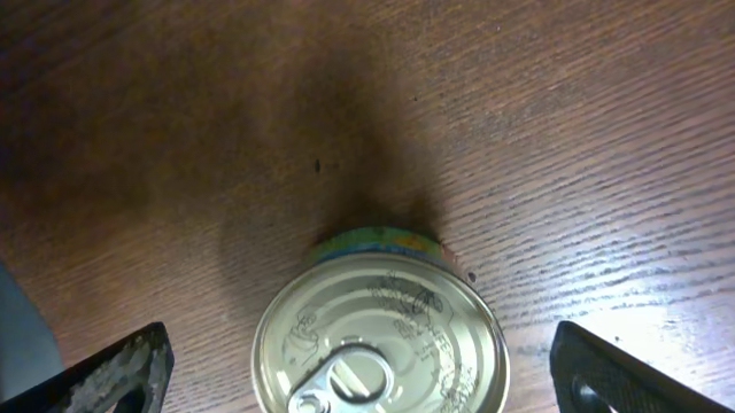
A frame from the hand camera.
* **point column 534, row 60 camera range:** 11.7 cm
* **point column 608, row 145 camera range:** 12.1 cm
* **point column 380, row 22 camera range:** 11.9 cm
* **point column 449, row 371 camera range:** 10.9 cm
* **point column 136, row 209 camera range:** 14.1 cm
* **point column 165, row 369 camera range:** 9.3 cm
